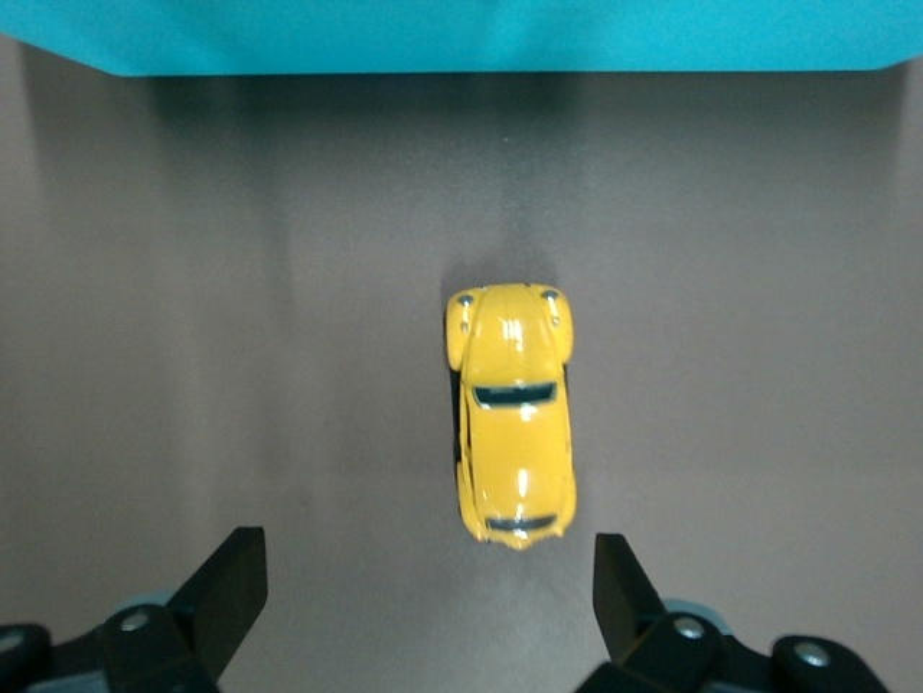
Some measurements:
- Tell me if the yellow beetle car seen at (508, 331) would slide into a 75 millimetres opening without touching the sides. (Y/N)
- Y
